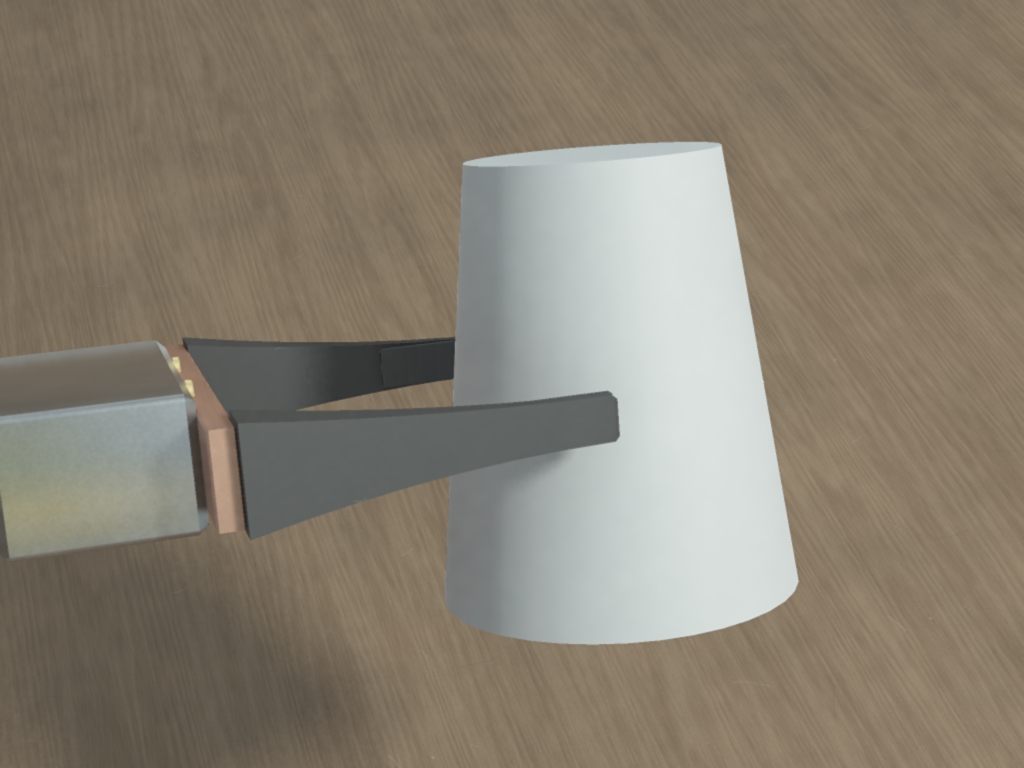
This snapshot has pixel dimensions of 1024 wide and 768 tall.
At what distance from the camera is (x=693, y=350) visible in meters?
0.383

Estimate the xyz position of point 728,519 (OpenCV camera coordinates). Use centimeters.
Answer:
(4.9, 3.1, 38.9)

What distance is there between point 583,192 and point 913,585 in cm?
30.9

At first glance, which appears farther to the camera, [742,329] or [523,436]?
[742,329]

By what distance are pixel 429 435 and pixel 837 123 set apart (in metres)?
0.549

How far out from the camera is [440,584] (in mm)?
633

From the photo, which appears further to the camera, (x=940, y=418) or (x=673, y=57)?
(x=673, y=57)

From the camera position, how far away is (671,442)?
0.381m

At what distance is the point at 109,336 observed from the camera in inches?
29.06

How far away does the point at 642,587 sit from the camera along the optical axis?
0.382 metres

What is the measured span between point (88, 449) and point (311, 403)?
10.6cm

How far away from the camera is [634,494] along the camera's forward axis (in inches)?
14.98

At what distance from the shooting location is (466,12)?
3.057 ft

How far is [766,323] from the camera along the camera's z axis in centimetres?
73.9

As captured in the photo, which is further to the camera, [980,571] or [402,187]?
[402,187]

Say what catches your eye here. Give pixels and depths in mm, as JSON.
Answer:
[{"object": "cup", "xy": [680, 372], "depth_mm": 382}]

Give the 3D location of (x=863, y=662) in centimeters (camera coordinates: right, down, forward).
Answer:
(12.5, 9.9, 60.4)

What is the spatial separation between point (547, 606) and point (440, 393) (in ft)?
1.077
